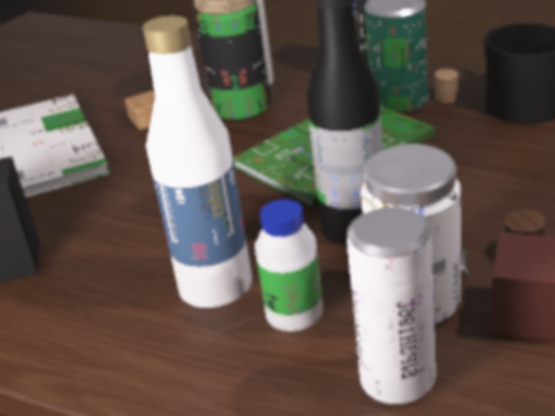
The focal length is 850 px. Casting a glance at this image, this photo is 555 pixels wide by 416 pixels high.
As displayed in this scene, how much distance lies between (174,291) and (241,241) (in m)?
0.078

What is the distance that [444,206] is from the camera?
1.935ft

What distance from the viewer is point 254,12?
909 millimetres

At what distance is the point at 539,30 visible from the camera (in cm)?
90.7

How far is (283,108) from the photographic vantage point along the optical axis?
98.1 centimetres

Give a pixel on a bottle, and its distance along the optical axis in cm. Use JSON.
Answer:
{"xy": [193, 174], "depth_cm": 63.4}

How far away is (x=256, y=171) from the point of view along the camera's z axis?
85.3 centimetres

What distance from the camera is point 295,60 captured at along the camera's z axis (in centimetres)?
109.0

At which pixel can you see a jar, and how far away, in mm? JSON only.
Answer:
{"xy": [232, 50], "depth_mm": 914}

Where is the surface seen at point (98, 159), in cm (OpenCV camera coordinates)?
(-18.1, -5.1, 90.3)

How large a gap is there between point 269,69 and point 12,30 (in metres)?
0.459

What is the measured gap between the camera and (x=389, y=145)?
86.4 cm

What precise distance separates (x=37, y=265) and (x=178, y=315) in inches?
6.11

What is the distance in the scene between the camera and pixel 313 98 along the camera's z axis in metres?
0.681

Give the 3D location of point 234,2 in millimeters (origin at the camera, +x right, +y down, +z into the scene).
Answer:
(-45, -215, 889)
